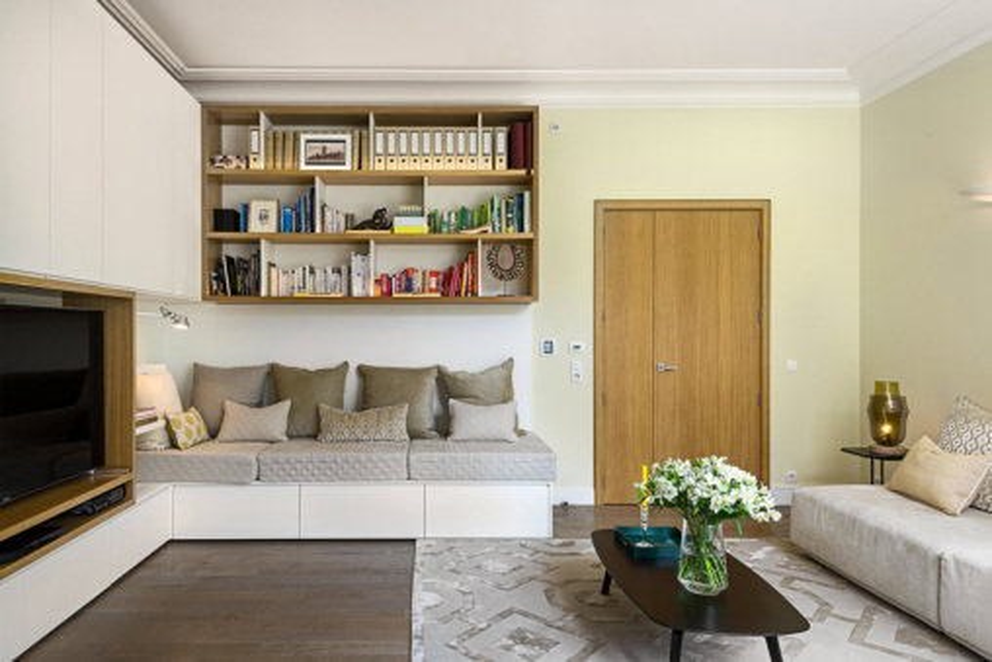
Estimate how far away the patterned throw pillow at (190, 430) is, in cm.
385.8
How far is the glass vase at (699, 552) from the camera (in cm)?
232.1
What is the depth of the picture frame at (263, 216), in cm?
432.8
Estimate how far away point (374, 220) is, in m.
4.348
